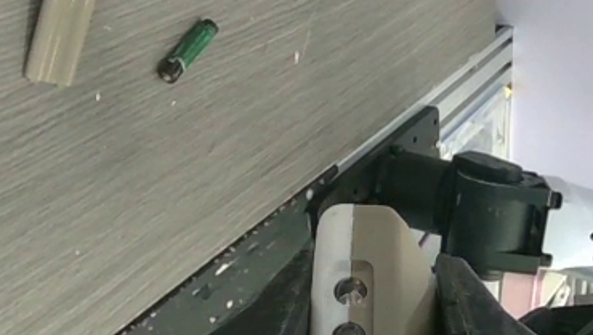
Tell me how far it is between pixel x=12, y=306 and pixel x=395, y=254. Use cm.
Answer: My estimate is 27.1 centimeters.
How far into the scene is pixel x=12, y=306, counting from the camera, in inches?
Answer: Roughly 13.3 inches from the viewpoint.
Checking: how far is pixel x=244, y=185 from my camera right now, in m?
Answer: I'd estimate 0.455 meters.
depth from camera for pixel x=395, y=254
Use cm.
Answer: Estimated at 11.4 centimeters.
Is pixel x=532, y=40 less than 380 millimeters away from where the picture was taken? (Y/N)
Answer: N
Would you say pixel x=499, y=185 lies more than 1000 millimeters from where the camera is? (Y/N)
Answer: N
